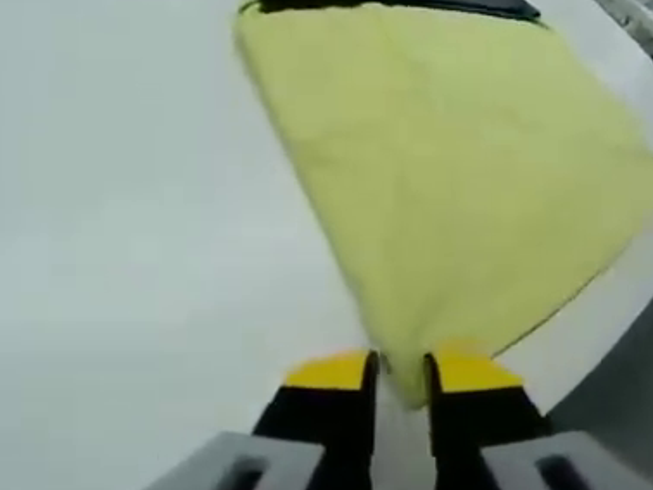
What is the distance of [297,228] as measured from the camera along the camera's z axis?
0.491 ft

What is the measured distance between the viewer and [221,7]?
0.204m

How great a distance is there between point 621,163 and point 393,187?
9.18 inches

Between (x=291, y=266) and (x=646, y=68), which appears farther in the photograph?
(x=646, y=68)

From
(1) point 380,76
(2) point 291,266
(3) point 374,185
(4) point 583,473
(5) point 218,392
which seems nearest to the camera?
(4) point 583,473

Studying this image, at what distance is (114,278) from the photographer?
4.89 inches

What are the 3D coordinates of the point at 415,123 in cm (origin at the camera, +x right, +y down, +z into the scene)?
(4.8, -6.8, 19.0)

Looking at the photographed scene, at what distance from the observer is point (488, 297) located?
15.4 cm

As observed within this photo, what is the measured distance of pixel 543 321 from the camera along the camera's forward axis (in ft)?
0.506

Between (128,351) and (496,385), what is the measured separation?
0.121 meters

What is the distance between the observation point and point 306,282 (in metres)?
0.141

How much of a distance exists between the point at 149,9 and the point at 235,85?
107 mm

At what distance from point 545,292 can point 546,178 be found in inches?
3.22

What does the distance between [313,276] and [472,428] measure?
8.5 cm

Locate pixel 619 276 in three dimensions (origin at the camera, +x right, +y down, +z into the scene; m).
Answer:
(0.183, 0.027, 0.177)

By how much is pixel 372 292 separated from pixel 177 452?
99 mm

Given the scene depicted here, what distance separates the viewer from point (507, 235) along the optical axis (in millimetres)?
171

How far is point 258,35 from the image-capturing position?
19.5cm

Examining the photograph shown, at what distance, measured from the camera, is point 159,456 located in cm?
10.2

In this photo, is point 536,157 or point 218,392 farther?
point 536,157

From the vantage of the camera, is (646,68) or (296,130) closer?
(296,130)

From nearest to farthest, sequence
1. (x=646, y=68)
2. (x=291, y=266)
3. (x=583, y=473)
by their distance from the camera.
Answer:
(x=583, y=473), (x=291, y=266), (x=646, y=68)

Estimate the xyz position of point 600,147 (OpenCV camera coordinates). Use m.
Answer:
(0.227, -0.078, 0.234)
